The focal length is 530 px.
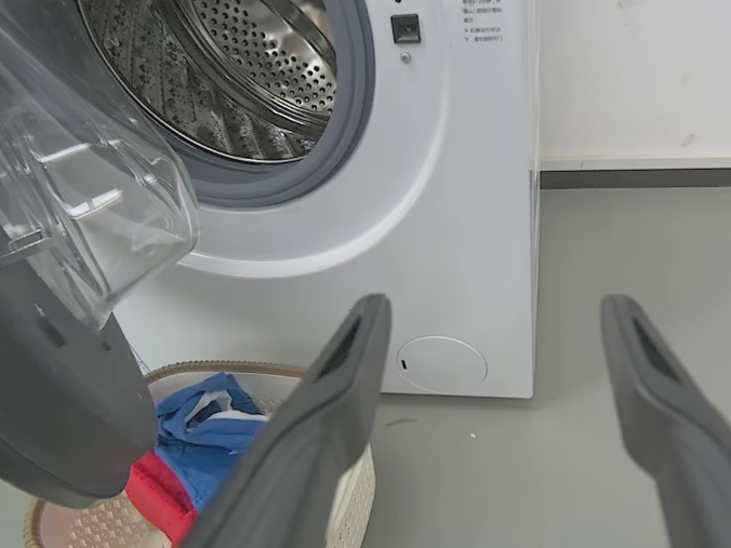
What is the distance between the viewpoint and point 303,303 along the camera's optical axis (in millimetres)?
643

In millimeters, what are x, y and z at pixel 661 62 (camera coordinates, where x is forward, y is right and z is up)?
(882, 530, 390)

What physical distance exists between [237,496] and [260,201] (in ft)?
1.754

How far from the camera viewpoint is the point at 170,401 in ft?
1.933

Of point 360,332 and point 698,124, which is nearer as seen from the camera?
point 360,332

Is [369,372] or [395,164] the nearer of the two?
[369,372]

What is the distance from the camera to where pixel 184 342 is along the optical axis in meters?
0.754

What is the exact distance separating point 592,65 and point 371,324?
99.8cm

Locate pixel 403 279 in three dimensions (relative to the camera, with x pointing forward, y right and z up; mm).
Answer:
(580, 41, -5)

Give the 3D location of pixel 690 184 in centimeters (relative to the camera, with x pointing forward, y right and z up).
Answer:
(99.8, 66.7, 19.0)

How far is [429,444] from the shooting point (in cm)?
68.2

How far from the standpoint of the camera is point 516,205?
48.6 centimetres

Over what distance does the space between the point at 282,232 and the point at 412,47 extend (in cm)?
25.1

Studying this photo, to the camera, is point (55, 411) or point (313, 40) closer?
point (55, 411)

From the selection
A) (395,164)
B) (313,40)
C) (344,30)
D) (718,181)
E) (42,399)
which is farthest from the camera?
(718,181)

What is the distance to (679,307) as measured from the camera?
0.762m

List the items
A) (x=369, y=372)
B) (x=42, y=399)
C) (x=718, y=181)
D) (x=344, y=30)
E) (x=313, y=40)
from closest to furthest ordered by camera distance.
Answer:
(x=369, y=372) → (x=42, y=399) → (x=344, y=30) → (x=313, y=40) → (x=718, y=181)

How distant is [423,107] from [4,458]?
1.211 ft

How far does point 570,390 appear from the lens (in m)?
0.692

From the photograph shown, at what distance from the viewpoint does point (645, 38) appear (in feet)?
2.848

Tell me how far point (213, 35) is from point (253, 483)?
0.917m

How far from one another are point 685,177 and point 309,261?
825 mm

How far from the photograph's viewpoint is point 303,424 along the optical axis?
0.085 m
